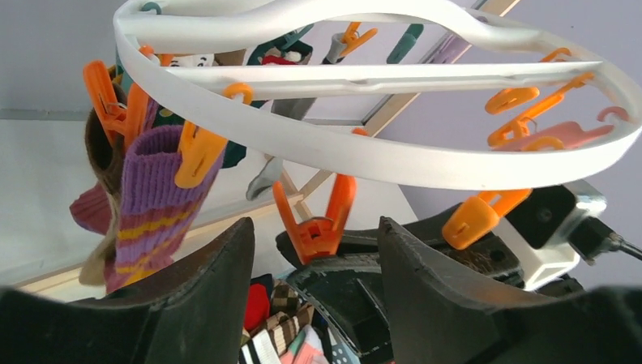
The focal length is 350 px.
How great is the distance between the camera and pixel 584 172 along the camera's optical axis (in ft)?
0.44

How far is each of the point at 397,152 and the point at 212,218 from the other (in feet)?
1.89

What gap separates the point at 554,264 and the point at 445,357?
0.17m

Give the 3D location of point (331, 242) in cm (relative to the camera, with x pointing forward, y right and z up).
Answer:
(16.0, 0.5, -2.8)

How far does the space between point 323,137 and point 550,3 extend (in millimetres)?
920

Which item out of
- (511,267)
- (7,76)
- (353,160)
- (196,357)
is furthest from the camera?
(7,76)

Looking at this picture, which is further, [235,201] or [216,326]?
[235,201]

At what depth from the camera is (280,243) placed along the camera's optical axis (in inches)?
6.56

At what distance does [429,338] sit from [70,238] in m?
0.58

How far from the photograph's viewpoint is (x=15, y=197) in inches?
19.50

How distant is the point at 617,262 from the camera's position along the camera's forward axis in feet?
2.42

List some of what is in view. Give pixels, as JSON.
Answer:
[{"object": "purple-orange striped sock", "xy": [156, 201]}, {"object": "orange clip", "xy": [197, 152]}]

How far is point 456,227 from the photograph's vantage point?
7.16 inches

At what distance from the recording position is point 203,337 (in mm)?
82

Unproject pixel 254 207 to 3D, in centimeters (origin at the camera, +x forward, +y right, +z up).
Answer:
(70.3, -13.5, -5.2)

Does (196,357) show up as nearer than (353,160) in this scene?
Yes

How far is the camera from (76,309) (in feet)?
0.14

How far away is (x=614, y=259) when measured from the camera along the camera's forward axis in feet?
2.43
